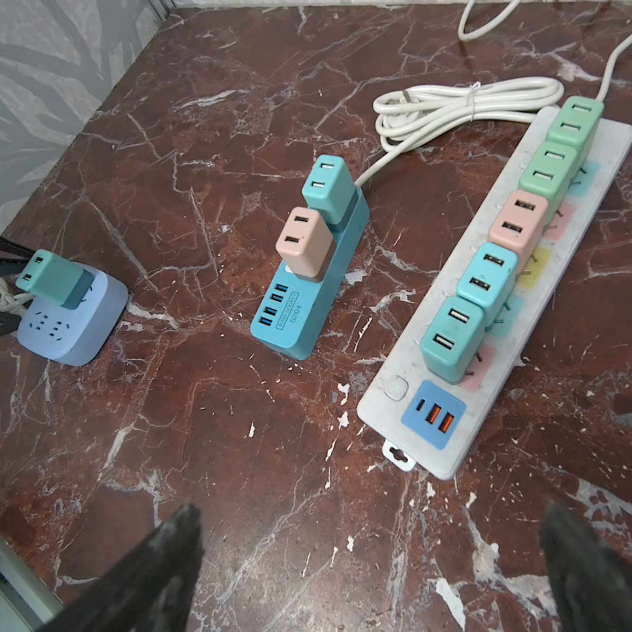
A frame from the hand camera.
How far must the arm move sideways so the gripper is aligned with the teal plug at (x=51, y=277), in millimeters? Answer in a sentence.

The sideways correction needed to align the end effector with the teal plug at (x=51, y=277) is 304 mm left.

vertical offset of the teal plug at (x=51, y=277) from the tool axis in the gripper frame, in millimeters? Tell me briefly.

It's 36 mm down in the gripper's frame.

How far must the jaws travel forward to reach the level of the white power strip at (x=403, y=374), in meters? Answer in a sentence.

Along the tool axis, the white power strip at (x=403, y=374) sits beyond the tool tip by 0.155 m.

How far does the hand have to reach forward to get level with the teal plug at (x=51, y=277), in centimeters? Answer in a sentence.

Only counting the approach direction, the teal plug at (x=51, y=277) is forward of the fingertip plane by 27.0 cm.

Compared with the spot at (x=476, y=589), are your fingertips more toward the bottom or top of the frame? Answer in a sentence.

The fingertips are closer to the top edge than the spot at (x=476, y=589).

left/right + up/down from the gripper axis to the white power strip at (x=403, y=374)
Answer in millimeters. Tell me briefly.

It's 29 mm right and 65 mm down.

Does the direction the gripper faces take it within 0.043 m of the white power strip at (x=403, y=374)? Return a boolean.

false

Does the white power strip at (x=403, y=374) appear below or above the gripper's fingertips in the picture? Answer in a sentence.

In the picture, the white power strip at (x=403, y=374) is above the gripper's fingertips.

